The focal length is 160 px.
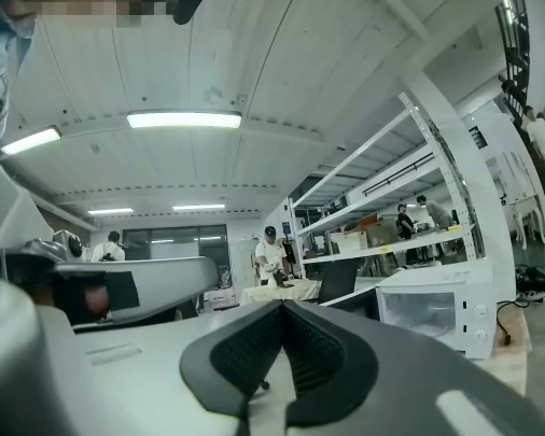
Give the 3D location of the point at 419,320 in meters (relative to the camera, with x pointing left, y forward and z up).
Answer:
(-0.615, 0.462, -0.438)

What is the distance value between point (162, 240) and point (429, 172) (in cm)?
577.6

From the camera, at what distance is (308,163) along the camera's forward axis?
287.2 cm

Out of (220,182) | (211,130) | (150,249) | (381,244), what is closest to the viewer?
(381,244)

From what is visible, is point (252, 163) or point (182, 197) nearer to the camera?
point (252, 163)

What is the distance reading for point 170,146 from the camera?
215.0cm

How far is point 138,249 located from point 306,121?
17.965 ft

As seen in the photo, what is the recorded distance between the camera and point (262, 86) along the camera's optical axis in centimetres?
153.2

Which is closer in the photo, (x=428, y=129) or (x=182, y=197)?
(x=428, y=129)

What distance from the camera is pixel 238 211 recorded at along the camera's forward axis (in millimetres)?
5025

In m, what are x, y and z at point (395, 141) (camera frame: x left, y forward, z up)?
(-1.041, 1.102, 0.669)

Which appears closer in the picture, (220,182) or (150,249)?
(220,182)

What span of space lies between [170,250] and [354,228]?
16.083ft

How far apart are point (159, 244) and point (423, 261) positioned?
23.612 feet

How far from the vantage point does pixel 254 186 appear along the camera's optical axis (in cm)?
390.7

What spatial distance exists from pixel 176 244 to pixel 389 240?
519.3 centimetres

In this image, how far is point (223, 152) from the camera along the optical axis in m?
2.525

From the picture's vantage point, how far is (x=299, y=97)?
171.1 centimetres

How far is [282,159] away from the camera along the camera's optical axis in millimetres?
2987

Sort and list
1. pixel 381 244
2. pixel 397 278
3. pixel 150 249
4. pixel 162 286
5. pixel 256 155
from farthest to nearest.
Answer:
pixel 150 249, pixel 256 155, pixel 381 244, pixel 397 278, pixel 162 286

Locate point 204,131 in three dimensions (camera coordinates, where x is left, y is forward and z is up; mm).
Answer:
(952, 2043, 1179)

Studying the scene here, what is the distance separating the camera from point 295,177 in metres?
3.343

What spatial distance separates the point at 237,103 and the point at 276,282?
2.092 meters
